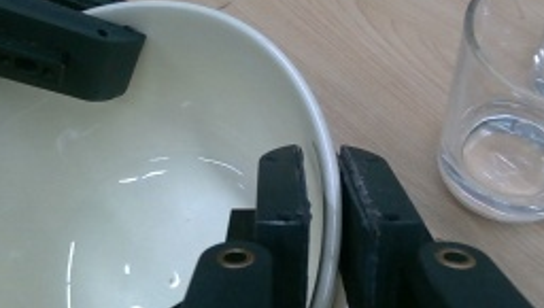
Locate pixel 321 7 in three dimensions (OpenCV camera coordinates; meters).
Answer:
(0.033, -0.096, 0.302)

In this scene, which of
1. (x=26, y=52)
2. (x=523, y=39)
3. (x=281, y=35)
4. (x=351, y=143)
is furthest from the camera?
(x=281, y=35)

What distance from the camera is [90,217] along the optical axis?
17.1cm

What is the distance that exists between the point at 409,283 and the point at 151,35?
0.298 feet

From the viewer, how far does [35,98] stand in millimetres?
144

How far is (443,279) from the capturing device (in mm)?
63

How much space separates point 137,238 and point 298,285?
4.40 inches

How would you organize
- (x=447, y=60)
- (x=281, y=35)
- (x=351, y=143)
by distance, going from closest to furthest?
(x=351, y=143), (x=447, y=60), (x=281, y=35)

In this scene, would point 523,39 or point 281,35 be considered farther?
point 281,35

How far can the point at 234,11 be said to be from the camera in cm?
30.9

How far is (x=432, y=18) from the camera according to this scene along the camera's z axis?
11.19 inches

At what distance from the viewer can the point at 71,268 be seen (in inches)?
6.62

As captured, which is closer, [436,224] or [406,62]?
[436,224]

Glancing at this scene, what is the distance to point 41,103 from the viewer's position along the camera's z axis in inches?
5.72

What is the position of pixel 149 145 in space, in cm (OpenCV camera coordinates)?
(-4.4, -0.3, 16.6)

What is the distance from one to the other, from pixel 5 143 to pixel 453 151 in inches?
6.77

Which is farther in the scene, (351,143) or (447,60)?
(447,60)

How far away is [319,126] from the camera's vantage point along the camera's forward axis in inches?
3.83

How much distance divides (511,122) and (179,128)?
11.3 cm

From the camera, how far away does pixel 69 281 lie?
0.167 m

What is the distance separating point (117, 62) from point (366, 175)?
6.8 cm

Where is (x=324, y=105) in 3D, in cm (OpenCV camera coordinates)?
(2.9, -2.7, 25.7)
